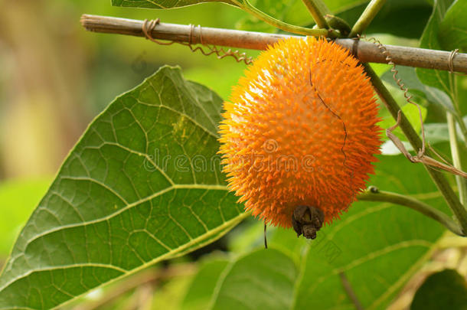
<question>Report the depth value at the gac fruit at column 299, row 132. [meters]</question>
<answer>0.465 m</answer>
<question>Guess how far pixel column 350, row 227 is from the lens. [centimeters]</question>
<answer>67.3 cm</answer>
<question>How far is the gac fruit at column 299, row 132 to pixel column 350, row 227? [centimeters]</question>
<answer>23.2 cm</answer>
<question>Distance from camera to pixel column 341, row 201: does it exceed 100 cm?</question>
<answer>No</answer>
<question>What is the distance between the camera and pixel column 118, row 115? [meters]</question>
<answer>0.565 m</answer>
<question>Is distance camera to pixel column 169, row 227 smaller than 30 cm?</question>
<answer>No</answer>
